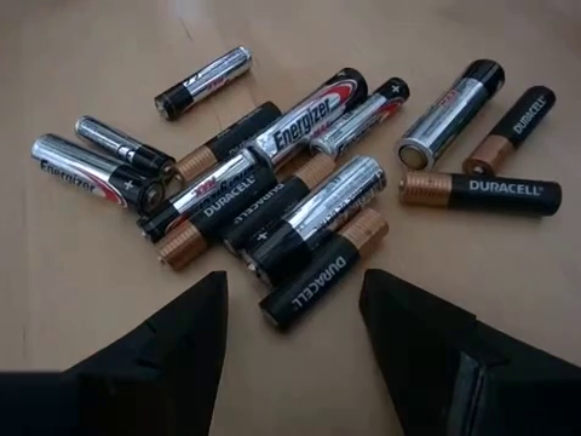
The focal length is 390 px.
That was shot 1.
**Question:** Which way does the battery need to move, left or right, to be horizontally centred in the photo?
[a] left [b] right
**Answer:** a

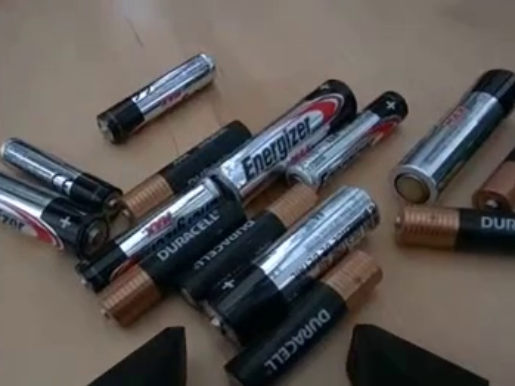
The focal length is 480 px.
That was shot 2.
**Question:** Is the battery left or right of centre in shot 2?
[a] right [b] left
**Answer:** a

